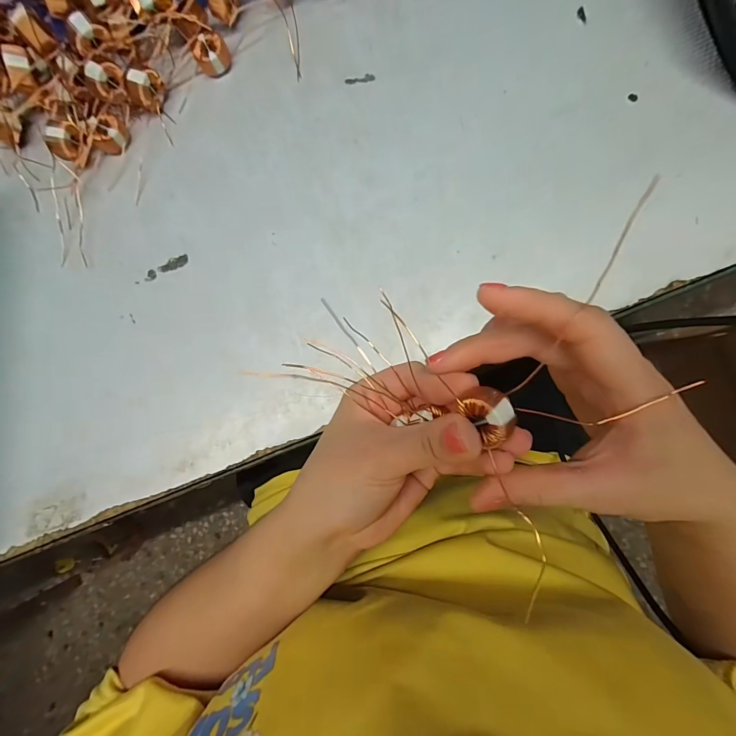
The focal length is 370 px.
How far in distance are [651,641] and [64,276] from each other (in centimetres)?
42.2

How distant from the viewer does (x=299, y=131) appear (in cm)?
26.5

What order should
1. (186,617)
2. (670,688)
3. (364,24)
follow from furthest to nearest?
1. (364,24)
2. (186,617)
3. (670,688)

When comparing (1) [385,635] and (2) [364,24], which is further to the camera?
(2) [364,24]

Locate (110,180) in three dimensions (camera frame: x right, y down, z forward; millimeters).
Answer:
(-188, -137, 268)

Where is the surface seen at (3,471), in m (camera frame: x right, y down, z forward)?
(-0.256, 0.073, 0.258)

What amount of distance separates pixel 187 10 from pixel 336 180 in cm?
15.4

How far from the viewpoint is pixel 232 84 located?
0.273 metres

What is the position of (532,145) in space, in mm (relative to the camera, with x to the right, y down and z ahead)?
(112, -151, 248)

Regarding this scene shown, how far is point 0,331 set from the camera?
26.3 cm

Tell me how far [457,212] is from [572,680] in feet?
0.873

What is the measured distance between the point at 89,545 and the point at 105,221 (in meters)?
0.921

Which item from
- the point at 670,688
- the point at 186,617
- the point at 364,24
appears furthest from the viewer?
the point at 364,24

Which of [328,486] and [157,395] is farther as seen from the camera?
[157,395]

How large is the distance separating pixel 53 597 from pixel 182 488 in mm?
1065

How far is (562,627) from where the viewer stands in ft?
0.635

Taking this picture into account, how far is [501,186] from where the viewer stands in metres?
0.248

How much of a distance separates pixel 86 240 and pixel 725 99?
447mm

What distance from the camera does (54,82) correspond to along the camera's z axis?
0.253 meters

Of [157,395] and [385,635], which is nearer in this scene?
[385,635]

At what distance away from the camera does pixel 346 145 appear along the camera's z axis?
0.261 meters

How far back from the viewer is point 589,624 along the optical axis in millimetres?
194

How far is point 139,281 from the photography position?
0.261m
